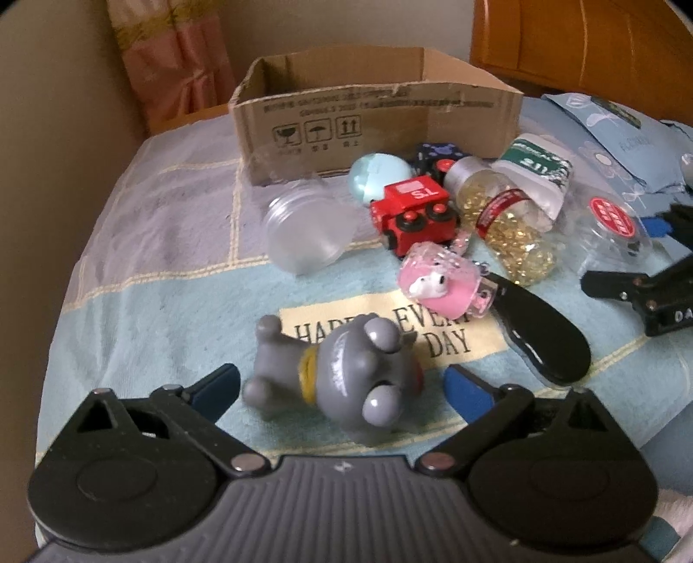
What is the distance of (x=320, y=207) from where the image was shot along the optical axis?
17.2 cm

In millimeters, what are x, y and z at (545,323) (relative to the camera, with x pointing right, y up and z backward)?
(112, -17, -154)

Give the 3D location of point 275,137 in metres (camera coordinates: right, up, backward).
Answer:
(-0.053, 0.118, -0.225)

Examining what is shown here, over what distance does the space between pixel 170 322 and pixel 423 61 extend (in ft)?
1.561

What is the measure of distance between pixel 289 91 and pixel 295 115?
0.242 m

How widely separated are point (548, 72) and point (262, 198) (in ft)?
3.109

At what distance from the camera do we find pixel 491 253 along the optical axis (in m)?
0.188

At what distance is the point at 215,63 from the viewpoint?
58.1cm

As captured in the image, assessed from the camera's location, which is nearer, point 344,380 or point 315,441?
point 344,380

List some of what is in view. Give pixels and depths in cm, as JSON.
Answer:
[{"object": "black shoehorn", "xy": [541, 329], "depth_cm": 15.2}, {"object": "open cardboard box", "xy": [372, 108], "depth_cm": 21.9}, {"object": "frosted jar", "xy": [307, 234], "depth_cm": 17.9}, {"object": "red toy train", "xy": [415, 217], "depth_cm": 18.2}, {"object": "pink keychain case", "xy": [442, 282], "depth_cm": 15.9}]

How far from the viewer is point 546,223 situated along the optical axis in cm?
16.3

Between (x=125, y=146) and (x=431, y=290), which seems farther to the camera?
(x=125, y=146)

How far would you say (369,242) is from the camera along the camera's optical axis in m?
0.212

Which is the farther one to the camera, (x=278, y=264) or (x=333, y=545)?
(x=278, y=264)

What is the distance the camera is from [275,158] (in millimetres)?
240

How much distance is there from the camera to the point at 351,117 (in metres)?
0.223

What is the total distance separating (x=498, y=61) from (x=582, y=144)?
1.055 ft

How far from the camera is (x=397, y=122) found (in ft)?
0.758
